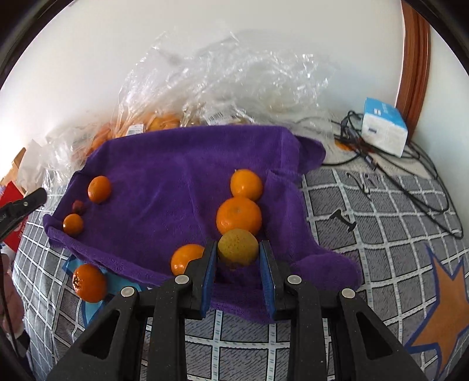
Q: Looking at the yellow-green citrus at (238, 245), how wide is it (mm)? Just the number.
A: 26
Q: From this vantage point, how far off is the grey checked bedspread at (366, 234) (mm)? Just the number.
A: 146
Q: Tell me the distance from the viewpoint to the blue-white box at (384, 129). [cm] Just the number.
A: 21.0
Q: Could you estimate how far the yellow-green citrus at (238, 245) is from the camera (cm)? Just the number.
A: 10.8
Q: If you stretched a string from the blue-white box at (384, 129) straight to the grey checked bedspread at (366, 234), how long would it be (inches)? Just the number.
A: 7.9
